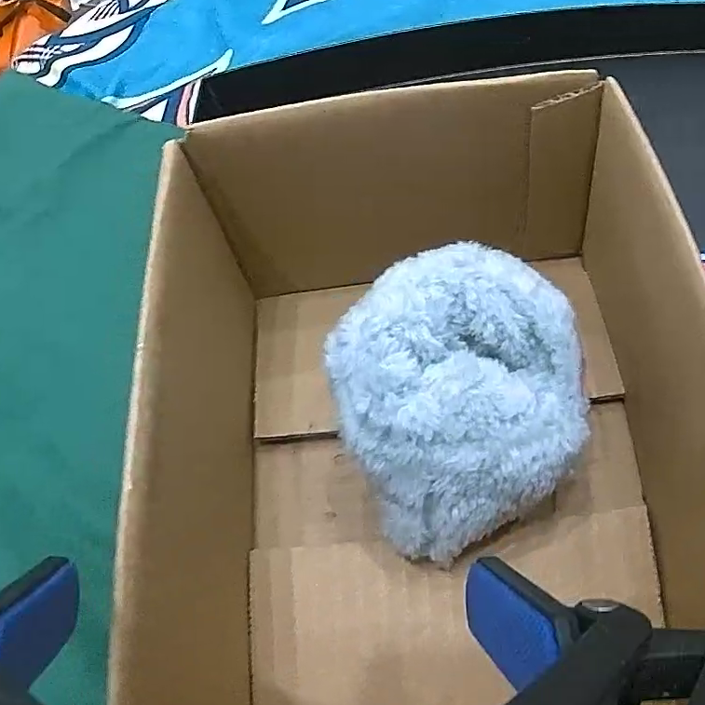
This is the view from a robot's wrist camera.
Query: If the robot picked up the fluffy light-blue cloth seen at (x=457, y=365) and carried it over to the brown cardboard box seen at (x=271, y=622), would it move up or down in the image?
Result: down
Query: Which horizontal direction in the frame leads the brown cardboard box seen at (x=271, y=622) to the fluffy light-blue cloth seen at (x=457, y=365)?
Result: right
Query: Does the fluffy light-blue cloth seen at (x=457, y=365) have a width larger than 0.031 m?
Result: yes
